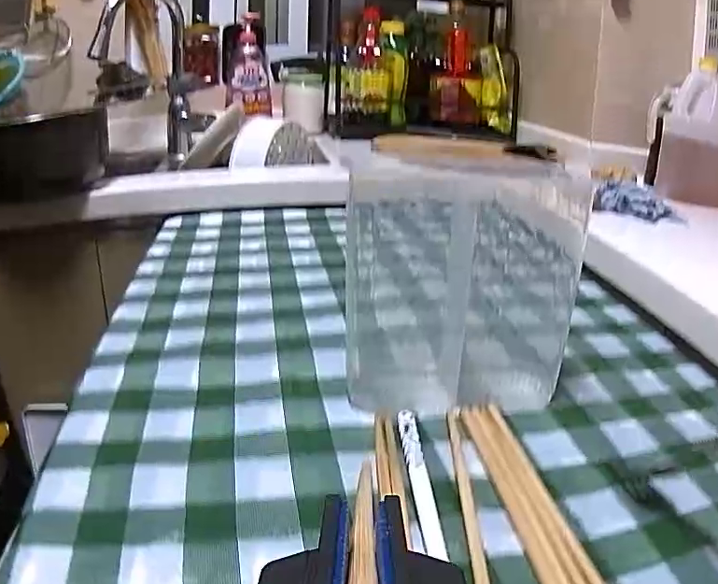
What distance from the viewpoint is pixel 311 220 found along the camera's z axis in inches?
30.09

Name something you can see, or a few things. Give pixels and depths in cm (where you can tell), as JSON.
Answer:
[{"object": "single wooden chopstick", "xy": [363, 581]}, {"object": "tap", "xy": [178, 91], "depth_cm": 109.8}]

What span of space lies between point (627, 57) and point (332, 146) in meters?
0.59

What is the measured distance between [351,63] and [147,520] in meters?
1.08

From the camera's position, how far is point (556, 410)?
1.182ft

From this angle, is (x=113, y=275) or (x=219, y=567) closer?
(x=219, y=567)

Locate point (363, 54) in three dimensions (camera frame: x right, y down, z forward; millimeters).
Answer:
(9, -498, 1130)

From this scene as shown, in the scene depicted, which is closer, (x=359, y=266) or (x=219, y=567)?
(x=219, y=567)

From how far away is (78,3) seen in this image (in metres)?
1.10

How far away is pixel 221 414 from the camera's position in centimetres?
34.8

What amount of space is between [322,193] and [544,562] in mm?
638

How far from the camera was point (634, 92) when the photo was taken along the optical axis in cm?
91.5

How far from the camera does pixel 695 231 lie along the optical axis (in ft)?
2.12

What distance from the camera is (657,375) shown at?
407 mm

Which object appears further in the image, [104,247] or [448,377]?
[104,247]

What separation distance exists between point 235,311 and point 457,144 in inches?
26.88

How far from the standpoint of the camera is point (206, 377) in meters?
0.39

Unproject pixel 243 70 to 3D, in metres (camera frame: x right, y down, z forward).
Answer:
(-0.250, -0.488, 1.176)
